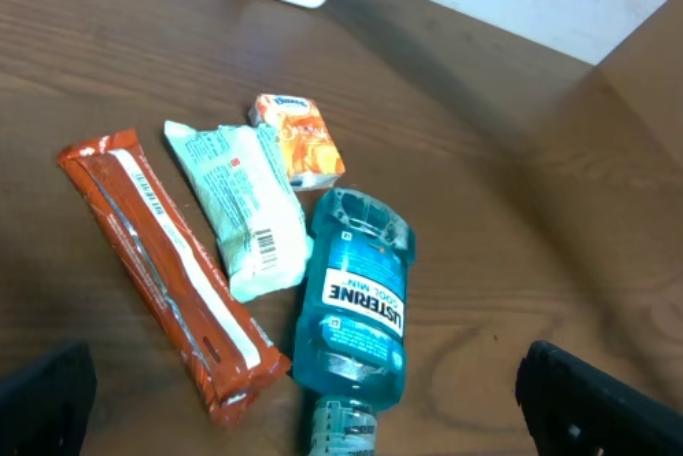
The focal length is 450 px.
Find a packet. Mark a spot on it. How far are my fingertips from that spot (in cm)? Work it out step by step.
Where the fingertips would meet: at (298, 367), depth ~ 9.5 cm
Packet: at (235, 361), depth ~ 22.9 cm
Forward = object depth - fingertip depth = 22.9 - 9.5 = 13.4 cm
Right of the fingertips ~ -3.4 cm
Down from the fingertips ~ 4.5 cm
Straight-line distance = sqrt(forward**2 + right**2 + down**2) = sqrt(13.4**2 + (-3.4)**2 + 4.5**2) = 14.5 cm
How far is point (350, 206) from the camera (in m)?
0.295
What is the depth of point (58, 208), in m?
0.245
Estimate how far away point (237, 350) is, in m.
0.233
